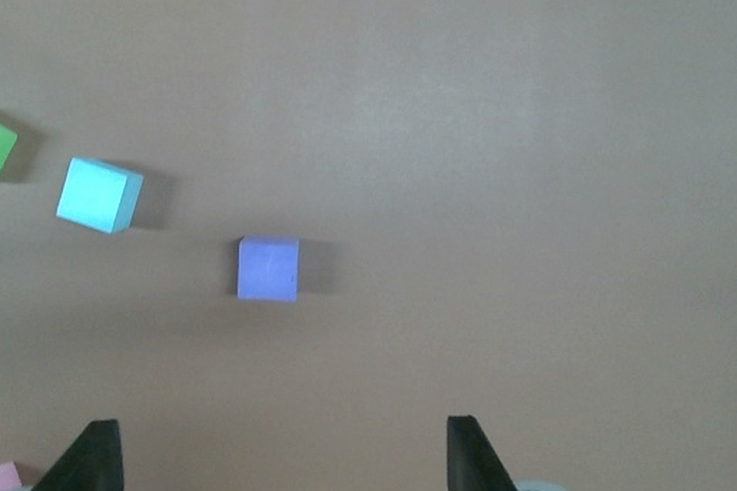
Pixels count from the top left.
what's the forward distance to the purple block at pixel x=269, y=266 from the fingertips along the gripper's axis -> 40.2 cm
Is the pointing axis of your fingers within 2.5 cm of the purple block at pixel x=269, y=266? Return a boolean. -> false
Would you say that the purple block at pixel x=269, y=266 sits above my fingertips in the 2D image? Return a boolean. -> true
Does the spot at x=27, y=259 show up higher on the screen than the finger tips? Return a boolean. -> true
